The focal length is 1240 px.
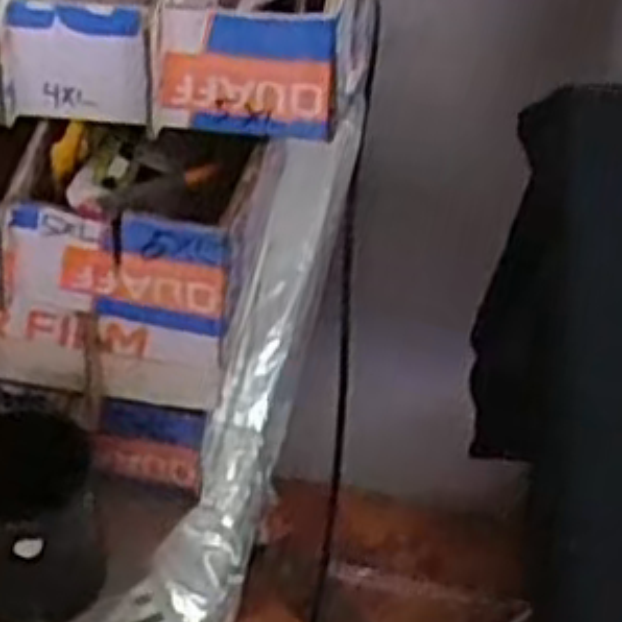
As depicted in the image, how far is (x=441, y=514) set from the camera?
1.745 m

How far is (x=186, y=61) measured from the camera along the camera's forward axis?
0.602m

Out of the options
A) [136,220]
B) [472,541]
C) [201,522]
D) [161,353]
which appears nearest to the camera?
[136,220]

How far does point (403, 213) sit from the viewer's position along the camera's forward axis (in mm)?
1264

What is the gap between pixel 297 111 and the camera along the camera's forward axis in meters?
0.621

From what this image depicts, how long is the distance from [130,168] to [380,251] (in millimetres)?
642

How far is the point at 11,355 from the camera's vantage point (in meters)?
0.717

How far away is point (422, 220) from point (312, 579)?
1.835ft

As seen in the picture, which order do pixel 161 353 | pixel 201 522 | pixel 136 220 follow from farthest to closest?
pixel 201 522, pixel 161 353, pixel 136 220

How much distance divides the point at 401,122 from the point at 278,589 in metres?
0.667

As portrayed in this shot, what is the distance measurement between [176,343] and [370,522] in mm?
1067

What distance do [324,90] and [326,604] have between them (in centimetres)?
109.8

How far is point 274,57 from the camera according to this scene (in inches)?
23.38

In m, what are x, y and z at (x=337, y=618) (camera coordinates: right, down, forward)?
(0.029, 0.377, 1.594)

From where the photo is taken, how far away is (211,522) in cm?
76.7

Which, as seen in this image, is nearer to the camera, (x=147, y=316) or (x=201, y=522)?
(x=147, y=316)

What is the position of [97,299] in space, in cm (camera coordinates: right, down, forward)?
(-11.3, -0.6, 65.1)

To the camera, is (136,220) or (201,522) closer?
(136,220)

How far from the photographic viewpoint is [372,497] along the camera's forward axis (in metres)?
1.725

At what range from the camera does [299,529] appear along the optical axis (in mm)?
1666

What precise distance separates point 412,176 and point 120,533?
578mm

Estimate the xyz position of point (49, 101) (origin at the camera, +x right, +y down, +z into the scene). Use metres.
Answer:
(-0.137, -0.109, 0.632)

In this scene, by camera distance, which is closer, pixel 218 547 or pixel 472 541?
pixel 218 547
